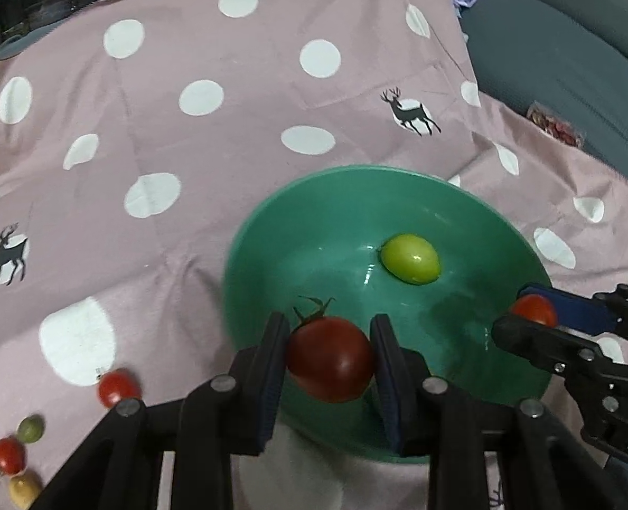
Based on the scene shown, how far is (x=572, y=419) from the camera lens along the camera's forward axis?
170 mm

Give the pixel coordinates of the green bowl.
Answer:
(280, 235)

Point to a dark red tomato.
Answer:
(330, 358)

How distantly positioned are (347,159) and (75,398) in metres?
0.368

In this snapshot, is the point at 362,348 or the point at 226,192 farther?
the point at 226,192

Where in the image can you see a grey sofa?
(597, 56)

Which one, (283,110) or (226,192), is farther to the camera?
(283,110)

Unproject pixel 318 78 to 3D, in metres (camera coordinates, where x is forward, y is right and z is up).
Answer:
(0.468, 0.004, 0.283)

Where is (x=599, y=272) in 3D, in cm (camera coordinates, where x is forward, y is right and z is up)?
(29.9, 36.9, -2.7)

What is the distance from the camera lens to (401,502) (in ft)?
0.464

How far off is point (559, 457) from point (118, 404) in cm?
10.7

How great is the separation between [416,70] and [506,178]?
0.237 meters

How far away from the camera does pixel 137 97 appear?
39.4 centimetres

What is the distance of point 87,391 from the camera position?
18.3 cm

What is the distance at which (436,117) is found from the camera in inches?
18.81

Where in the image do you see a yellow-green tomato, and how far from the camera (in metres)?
[410, 259], 0.246 metres

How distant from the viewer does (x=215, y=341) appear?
0.634 feet

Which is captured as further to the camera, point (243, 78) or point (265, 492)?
point (243, 78)

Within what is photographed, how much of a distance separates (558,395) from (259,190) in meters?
0.342

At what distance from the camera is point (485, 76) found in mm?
515

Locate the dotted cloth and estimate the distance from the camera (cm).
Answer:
(227, 72), 43.5 cm

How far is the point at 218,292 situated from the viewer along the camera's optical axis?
0.719 ft
